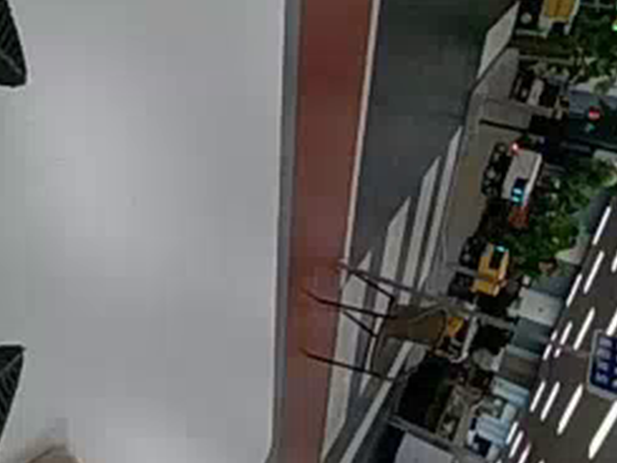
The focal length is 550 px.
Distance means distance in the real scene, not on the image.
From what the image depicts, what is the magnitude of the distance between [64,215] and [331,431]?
5212mm

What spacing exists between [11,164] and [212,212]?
0.221 metres

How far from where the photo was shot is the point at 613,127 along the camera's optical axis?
23.840ft

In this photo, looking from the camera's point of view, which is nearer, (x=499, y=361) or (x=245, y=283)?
(x=245, y=283)

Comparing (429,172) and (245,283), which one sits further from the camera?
(429,172)

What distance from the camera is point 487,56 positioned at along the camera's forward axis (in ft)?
21.277

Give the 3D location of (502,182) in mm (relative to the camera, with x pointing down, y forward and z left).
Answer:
(-779, 9004, -3003)

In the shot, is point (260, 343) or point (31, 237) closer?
point (31, 237)

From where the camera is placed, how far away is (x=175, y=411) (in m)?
0.535

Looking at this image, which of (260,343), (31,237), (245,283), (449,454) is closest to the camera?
(31,237)

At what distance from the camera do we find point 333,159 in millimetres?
3172

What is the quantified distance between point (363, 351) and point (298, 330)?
187.8cm

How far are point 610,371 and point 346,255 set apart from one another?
5.395ft

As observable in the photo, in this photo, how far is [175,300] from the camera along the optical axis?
1.542 ft

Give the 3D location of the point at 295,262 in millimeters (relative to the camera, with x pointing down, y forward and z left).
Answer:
(178, 3125, 82)

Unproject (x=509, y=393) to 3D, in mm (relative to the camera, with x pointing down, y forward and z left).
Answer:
(2592, 9246, -3167)

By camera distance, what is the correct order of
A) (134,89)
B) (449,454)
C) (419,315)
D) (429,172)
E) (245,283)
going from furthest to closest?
(449,454)
(429,172)
(419,315)
(245,283)
(134,89)

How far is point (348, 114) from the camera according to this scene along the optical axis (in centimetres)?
317.7

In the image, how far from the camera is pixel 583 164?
375.54 inches

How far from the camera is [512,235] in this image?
31.604 feet

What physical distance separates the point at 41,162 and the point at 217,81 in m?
0.174

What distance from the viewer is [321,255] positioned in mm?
3459

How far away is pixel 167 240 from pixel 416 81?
4.019 meters
